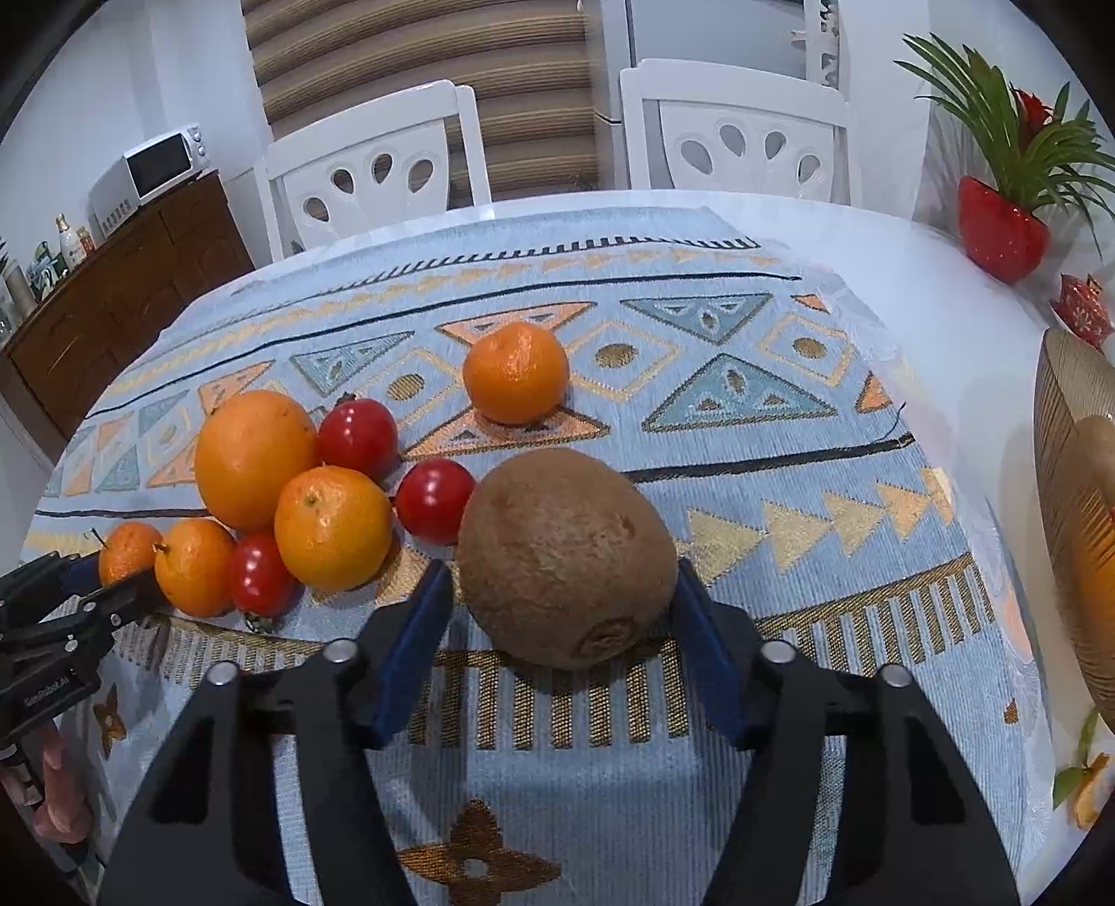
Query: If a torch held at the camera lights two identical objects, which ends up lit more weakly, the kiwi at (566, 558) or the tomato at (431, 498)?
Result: The tomato.
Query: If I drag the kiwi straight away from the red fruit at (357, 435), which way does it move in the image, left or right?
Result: Right.
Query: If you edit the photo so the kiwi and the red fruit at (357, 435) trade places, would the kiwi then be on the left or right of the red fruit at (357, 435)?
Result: Left.
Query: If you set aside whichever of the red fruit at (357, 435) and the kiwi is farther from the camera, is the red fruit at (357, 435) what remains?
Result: No.
